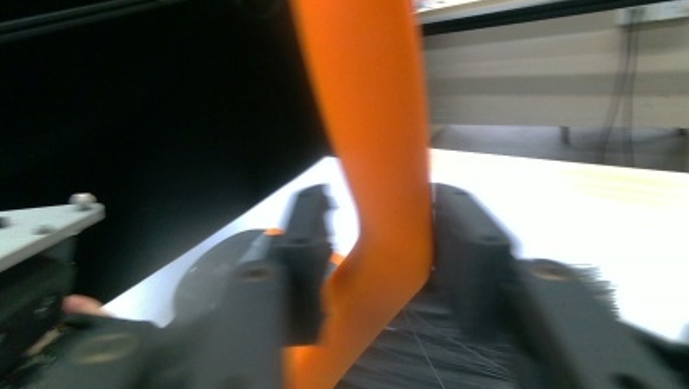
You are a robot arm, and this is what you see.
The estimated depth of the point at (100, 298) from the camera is 101.3 cm.
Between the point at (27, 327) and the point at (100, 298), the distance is 106.2 cm.
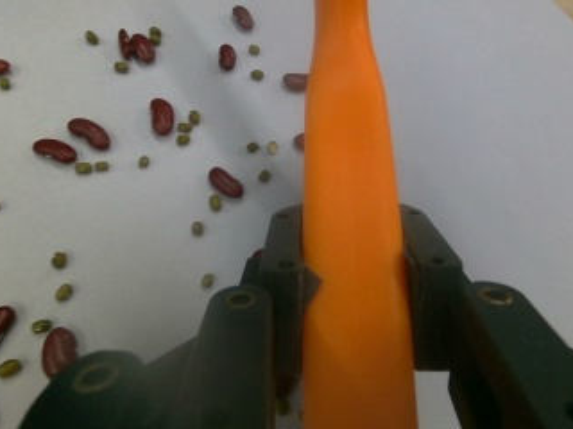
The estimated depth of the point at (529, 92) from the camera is 21.5 cm.
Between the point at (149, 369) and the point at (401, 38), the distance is 21.4 cm.
